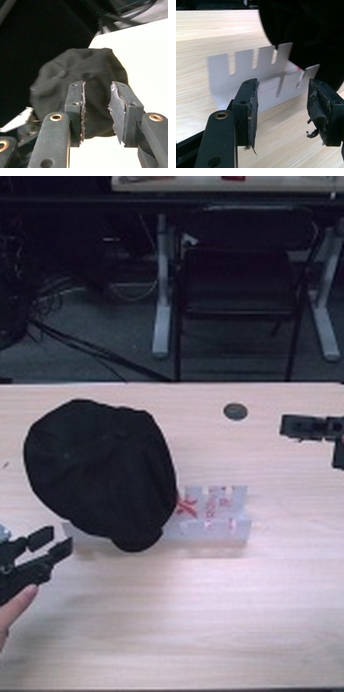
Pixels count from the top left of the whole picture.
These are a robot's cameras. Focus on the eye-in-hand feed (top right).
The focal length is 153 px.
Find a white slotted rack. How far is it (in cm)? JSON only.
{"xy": [244, 75], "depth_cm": 24.2}
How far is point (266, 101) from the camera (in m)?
0.210
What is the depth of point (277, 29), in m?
0.244
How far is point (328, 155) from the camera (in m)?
0.202
